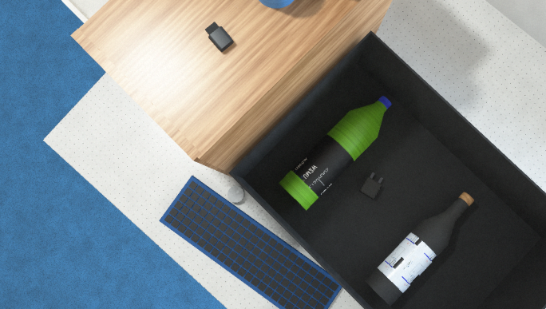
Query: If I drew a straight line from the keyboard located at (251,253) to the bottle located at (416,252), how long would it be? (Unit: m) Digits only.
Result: 0.368
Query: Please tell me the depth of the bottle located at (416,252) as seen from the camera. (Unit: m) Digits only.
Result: 1.071
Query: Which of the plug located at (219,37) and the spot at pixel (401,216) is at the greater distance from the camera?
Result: spot at pixel (401,216)
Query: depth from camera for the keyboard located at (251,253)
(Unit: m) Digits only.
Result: 1.148
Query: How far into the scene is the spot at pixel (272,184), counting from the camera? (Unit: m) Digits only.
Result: 1.173
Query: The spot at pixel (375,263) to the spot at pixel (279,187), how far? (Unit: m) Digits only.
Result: 0.283
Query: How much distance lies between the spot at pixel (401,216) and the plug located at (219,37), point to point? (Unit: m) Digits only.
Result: 0.653
